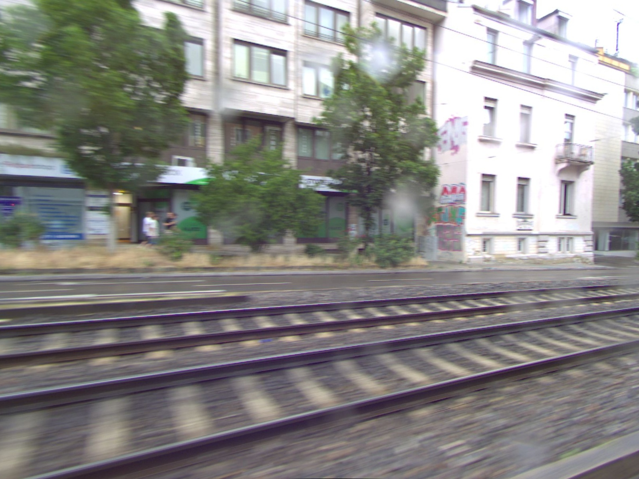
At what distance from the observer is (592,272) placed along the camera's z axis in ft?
51.0

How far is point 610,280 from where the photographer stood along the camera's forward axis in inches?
551

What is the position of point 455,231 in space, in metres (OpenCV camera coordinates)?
(8.04, -0.44, 22.86)

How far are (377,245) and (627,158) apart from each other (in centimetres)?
3251

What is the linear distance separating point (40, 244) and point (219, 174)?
19.6ft

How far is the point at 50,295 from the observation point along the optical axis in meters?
6.96

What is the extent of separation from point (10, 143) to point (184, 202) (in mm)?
6829

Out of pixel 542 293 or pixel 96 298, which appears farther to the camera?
pixel 542 293

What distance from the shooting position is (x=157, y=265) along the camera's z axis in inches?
541

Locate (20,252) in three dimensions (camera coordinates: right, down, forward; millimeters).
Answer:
(-9168, 379, 12523)

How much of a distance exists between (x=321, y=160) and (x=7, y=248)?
48.4ft

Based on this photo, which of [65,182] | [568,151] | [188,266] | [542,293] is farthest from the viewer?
[568,151]

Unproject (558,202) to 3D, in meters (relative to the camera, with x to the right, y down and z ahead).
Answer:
(16.35, -2.41, 26.21)

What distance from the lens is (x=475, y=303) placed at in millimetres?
8612

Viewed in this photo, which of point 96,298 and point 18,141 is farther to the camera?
point 18,141

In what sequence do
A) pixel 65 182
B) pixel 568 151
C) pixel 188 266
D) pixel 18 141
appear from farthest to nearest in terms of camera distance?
pixel 568 151 → pixel 65 182 → pixel 18 141 → pixel 188 266

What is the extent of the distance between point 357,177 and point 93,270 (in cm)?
1110

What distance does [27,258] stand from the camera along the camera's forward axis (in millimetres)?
12438

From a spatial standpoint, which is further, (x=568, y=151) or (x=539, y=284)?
(x=568, y=151)

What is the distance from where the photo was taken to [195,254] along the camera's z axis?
48.3 ft

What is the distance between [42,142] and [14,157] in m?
1.14

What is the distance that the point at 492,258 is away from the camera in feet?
73.1

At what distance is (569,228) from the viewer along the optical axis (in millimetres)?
26275
